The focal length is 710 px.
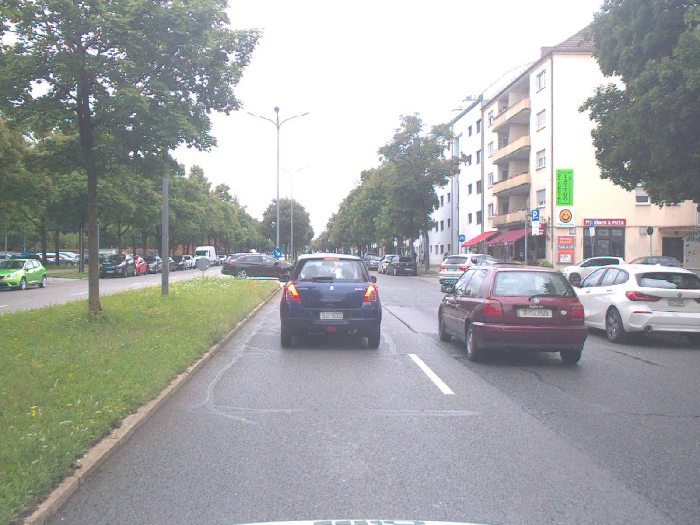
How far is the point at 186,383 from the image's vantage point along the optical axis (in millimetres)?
8022

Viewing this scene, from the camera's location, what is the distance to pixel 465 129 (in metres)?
75.7

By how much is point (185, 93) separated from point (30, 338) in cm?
469

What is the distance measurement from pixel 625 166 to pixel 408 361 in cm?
2193

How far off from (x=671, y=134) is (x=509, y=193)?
38307mm

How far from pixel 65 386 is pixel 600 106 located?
26.0 m

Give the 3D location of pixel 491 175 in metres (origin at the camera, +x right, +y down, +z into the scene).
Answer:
(13.20, -7.74, 66.16)

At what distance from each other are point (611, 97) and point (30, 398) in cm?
2707

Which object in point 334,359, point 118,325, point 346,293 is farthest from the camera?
point 118,325

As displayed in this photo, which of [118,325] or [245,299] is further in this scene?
[245,299]

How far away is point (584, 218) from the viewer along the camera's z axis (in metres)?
49.5

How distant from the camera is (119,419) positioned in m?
5.66

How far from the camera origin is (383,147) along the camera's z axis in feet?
177

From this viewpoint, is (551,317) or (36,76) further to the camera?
(36,76)

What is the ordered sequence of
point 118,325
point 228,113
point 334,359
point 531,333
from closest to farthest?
point 531,333, point 334,359, point 118,325, point 228,113

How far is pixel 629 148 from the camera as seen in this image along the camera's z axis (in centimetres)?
2587

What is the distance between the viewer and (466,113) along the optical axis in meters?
75.3

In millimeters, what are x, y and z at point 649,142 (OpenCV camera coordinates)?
(9371, -3566, 22296)

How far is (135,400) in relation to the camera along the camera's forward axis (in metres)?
6.41

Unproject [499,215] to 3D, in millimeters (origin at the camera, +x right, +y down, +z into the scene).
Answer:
(13411, -4048, 63578)

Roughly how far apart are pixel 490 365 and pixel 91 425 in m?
6.18

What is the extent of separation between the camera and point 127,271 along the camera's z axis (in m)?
50.7

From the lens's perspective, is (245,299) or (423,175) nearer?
(245,299)
